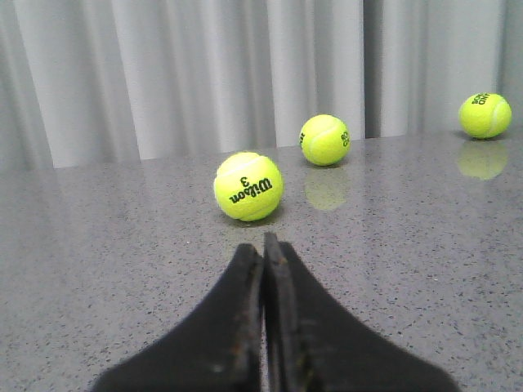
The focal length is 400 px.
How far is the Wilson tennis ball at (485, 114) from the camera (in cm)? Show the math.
True size ≈ 6.4 cm
Endpoints: (485, 93), (485, 138)
Apparent size = 138 - 93 = 45 px
Distance from the camera = focal length * true size / apparent size = 400 * 6.4 / 45 = 56.9 cm
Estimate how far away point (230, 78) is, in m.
0.63
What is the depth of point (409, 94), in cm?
65.6
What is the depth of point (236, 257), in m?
0.11
